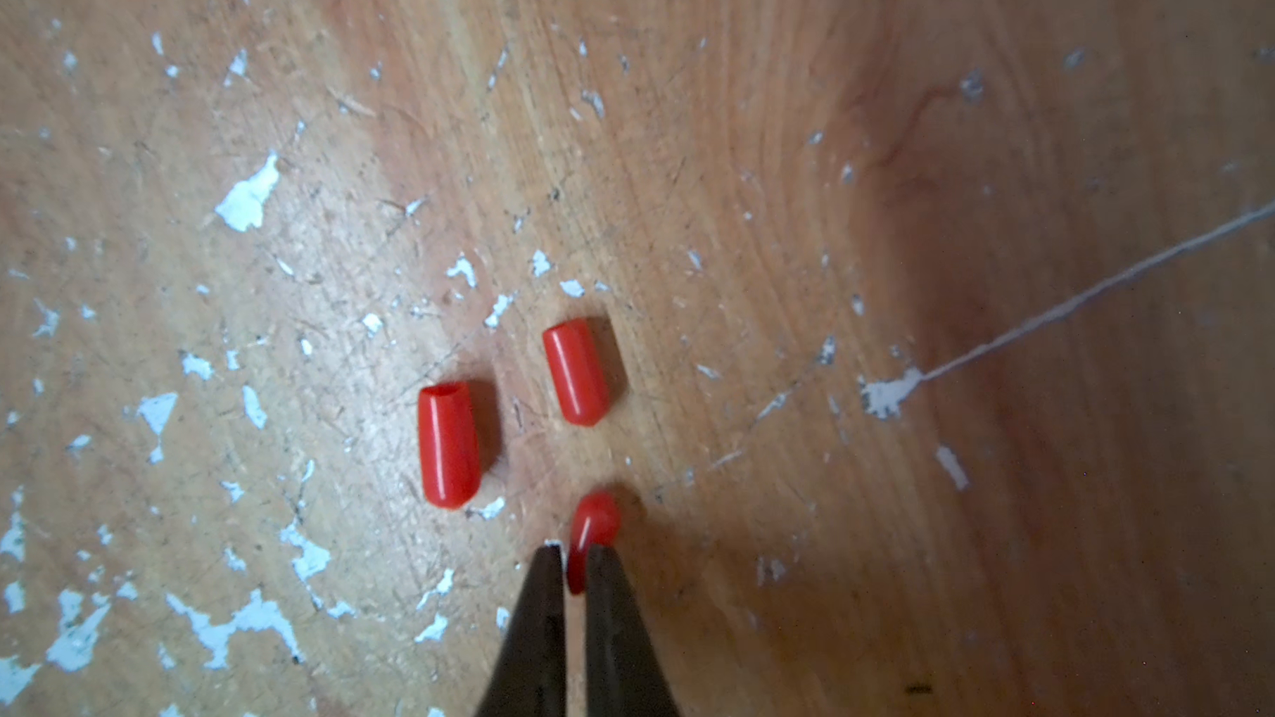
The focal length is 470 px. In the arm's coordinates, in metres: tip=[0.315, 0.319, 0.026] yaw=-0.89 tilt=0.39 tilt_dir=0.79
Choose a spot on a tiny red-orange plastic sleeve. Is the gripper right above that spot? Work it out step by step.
Tiny red-orange plastic sleeve: at (594, 524)
Spot straight below the gripper: (591, 580)
Gap right in the image ≈ 0.001 m
Gap up in the image ≈ 0.009 m
Image right, in the arm's axes = (cos(yaw), sin(yaw)) = (cos(-0.89), sin(-0.89)) = (0.629, -0.777)
Image up, in the arm's axes = (-sin(yaw), cos(yaw)) = (0.777, 0.629)
Move = gap right · image right + gap up · image up = 0.001 · (0.629, -0.777) + 0.009 · (0.777, 0.629) = (0.008, 0.005) m
Target = tip + move = (0.315, 0.319) + (0.008, 0.005) = (0.323, 0.324) m
Length of the move = √(0.008² + 0.005²) = 0.009 m
Lined up (within 0.02 m)? 0.009 < 0.02, so yes
